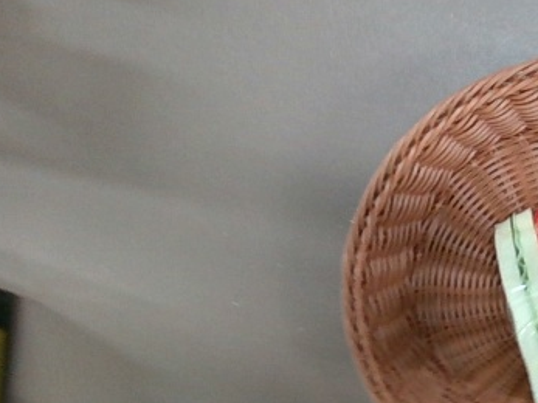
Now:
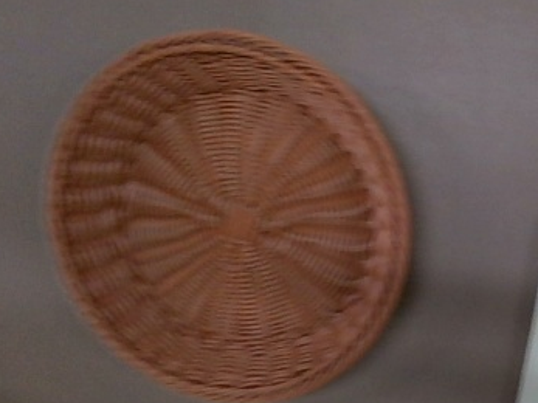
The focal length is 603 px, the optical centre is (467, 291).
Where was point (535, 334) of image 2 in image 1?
out of view
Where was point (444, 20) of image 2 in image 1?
out of view
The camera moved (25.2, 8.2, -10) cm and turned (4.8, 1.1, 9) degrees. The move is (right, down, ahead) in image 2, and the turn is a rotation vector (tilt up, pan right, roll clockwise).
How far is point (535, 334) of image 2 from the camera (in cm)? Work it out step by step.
Same point in image 1: out of view, so can't triangulate
Depth ~ 53.0 cm
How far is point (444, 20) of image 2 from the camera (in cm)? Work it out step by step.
Same point in image 1: out of view, so can't triangulate
Depth ~ 48.4 cm
